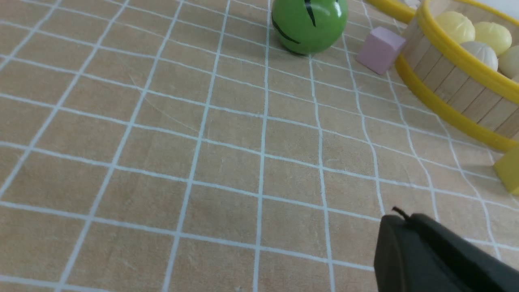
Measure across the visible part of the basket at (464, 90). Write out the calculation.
Physical span ≈ 9.9 cm
Opposite edges: (400, 75), (503, 75)
Span in the image = 503 − 400 = 103 px
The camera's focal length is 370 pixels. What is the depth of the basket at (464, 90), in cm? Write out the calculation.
Distance = focal length × physical span ÷ span in the image = 370 × 9.9 ÷ 103 = 35.6 cm
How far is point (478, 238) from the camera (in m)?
0.285
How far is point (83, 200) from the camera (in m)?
0.204
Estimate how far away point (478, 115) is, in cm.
36.4
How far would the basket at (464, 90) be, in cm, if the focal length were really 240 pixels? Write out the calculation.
Distance = focal length × physical span ÷ span in the image = 240 × 9.9 ÷ 103 = 23.1 cm
